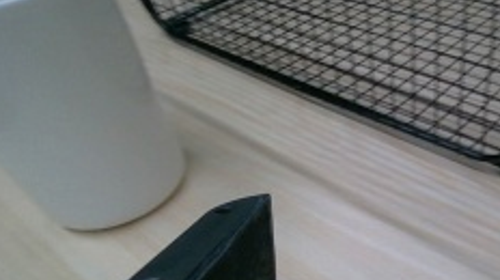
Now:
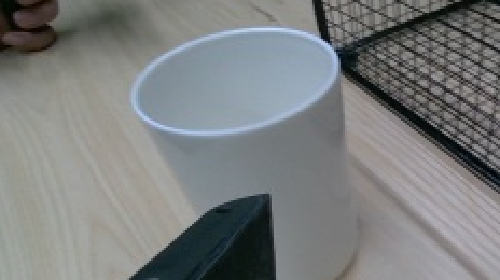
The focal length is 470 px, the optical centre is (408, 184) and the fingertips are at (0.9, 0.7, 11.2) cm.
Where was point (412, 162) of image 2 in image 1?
[245, 100]
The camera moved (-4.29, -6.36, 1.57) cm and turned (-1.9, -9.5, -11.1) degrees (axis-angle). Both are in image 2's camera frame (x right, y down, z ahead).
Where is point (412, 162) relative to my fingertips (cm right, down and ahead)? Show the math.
Match in image 1: (245, 100)
Lens distortion: small
Without the rotation = (245, 100) rotated by (1.9, 9.5, 11.1) degrees = (347, 66)
Shift in y = 66 - 162 = -96 px
Pixels from centre = 66 - 184 = -118 px
Depth = (focal length * move down - pixels from centre * move ahead) / shift = (470 * (-6.36) - (-118) * 1.57) / (-96) = (-2989.2 - (-185.26)) / (-96) = -2803.94 / (-96) = 29.2 cm
Right of the camera = (x - centre x) * depth / focal length = (412 - 408) * 29.2 / 470 = 0.2 cm
Down from the camera = (y - centre y) * depth / focal length = (162 - 184) * 29.2 / 470 = -1.4 cm
From the fingertips = (right, down, depth) - fingertips = (0.2, -1.4, 29.2) - (0.9, 0.7, 11.2) = (-0.7, -2.1, 18.0) cm
Would the fingertips close on that exact spot? no
